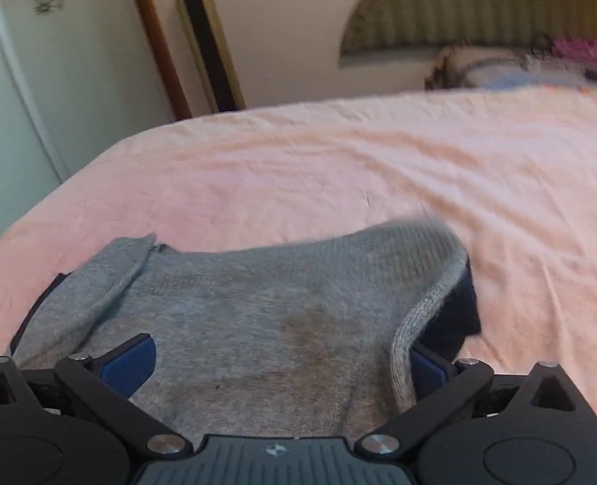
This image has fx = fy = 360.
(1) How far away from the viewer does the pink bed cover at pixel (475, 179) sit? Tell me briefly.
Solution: Estimated at 32.8 centimeters.
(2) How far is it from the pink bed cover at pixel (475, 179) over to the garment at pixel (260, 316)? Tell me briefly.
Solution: Looks like 25.2 centimeters.
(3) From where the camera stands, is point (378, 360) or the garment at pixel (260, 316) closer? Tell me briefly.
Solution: I'd say point (378, 360).
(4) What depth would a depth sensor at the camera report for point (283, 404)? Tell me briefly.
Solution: Estimated at 15.9 centimeters.
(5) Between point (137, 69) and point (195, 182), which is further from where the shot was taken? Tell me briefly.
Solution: Point (137, 69) lies farther out.
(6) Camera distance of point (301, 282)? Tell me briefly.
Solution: 23.5 centimeters.
